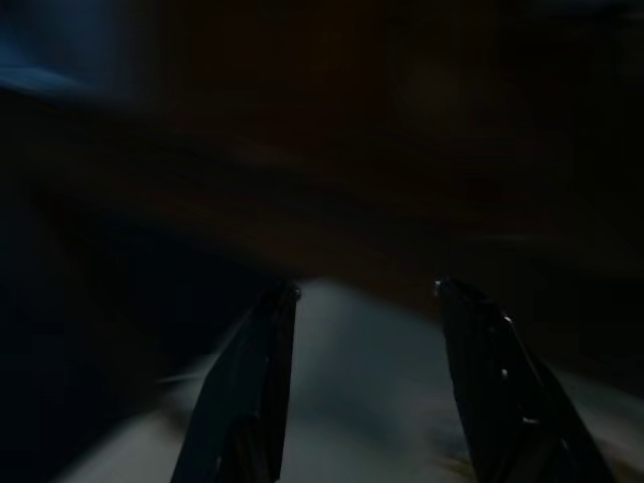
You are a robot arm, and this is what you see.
Taking depth into account, point column 279, row 290 and point column 482, row 395 are 4.6 centimetres apart.
The camera is separated from point column 482, row 395 by 8.0 centimetres.
Relative to the camera, point column 279, row 290 sits at a depth of 8.7 centimetres.
Looking through the camera, point column 501, row 462 is about 7.2 centimetres away.
